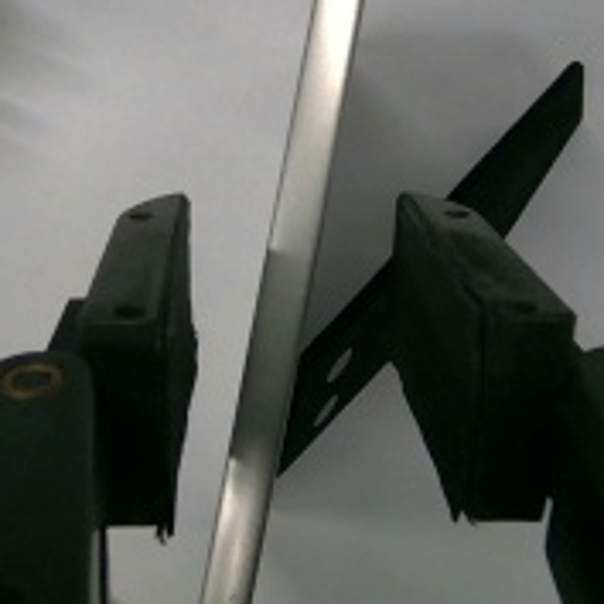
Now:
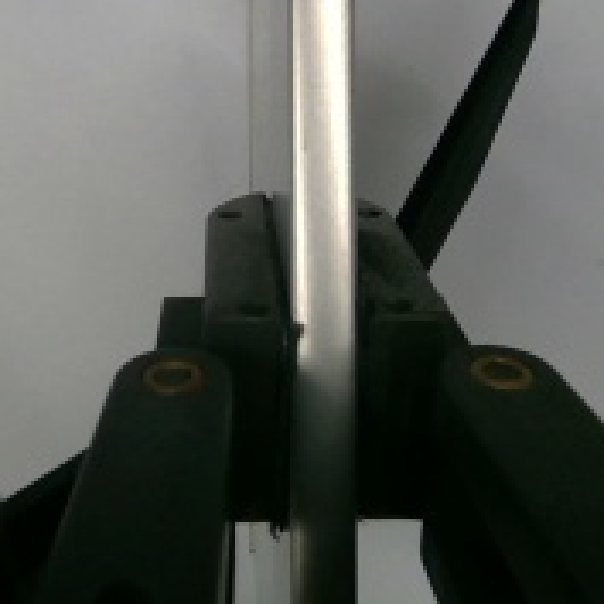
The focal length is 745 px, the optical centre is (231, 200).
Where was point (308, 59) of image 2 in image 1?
moved
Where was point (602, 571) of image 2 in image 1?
on the gripper
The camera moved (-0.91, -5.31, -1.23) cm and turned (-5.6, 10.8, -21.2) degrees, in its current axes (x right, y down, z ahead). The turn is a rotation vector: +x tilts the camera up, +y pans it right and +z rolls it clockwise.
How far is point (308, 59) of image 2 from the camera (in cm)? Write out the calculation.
Same point in image 1: it moved, so can't triangulate
Depth by eye ≈ 7.7 cm
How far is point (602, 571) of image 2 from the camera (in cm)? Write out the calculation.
Same point in image 1: it moves with the camera, so can't triangulate
Depth by eye ≈ 4.8 cm
